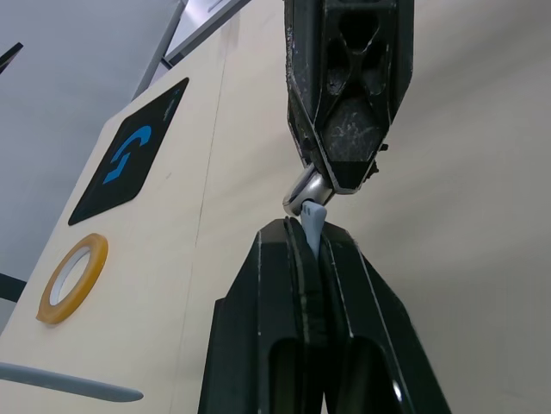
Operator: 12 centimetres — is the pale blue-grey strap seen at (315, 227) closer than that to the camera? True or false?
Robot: true
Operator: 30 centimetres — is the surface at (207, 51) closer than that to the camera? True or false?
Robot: false
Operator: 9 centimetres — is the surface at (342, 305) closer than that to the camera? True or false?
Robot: true
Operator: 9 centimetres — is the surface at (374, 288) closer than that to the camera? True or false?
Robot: true
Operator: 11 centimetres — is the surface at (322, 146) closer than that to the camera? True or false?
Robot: true
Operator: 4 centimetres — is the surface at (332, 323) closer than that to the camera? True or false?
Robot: false
